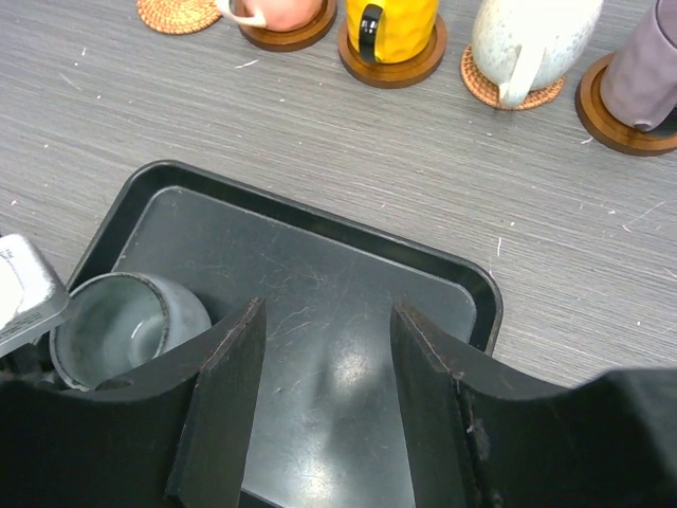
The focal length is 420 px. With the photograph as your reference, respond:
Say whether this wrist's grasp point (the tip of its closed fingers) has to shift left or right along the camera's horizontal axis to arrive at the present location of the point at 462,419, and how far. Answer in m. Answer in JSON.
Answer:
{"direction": "right", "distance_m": 0.024}

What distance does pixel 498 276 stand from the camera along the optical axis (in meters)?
0.348

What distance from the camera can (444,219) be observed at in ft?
1.200

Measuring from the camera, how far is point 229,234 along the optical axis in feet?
1.231

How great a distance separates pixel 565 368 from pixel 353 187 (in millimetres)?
229

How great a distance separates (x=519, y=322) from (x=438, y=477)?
11.11 inches

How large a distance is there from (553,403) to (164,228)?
1.262ft

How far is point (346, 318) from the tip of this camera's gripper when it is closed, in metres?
0.199

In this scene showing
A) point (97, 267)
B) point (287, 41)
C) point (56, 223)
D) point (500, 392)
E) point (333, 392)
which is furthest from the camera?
point (287, 41)

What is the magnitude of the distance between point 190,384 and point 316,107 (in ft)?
1.234

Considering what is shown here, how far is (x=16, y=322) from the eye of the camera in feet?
0.569

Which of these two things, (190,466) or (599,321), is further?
(599,321)

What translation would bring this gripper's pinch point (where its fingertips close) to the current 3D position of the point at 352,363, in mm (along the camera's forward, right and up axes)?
(185, 18, -66)

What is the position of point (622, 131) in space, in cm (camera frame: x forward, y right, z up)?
(36.7, 25.9, 11.4)

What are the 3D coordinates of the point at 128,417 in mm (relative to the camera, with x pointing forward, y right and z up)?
(50, -25, -19)

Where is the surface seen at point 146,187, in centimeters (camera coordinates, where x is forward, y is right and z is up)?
(38.4, -17.3, 6.6)

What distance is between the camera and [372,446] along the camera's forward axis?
0.315 metres

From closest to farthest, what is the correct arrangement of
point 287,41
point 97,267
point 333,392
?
1. point 333,392
2. point 97,267
3. point 287,41

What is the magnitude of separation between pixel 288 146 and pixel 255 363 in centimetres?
30.3

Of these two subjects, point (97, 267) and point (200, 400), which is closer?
point (200, 400)

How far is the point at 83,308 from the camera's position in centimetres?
28.8

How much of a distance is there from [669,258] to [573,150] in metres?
0.120

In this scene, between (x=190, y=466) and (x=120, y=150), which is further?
(x=120, y=150)

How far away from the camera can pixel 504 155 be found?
38.0 centimetres

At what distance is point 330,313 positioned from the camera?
13.67 inches

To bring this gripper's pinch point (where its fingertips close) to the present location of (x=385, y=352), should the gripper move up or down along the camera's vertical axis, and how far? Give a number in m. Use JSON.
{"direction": "down", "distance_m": 0.058}

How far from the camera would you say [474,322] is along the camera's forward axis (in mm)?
336
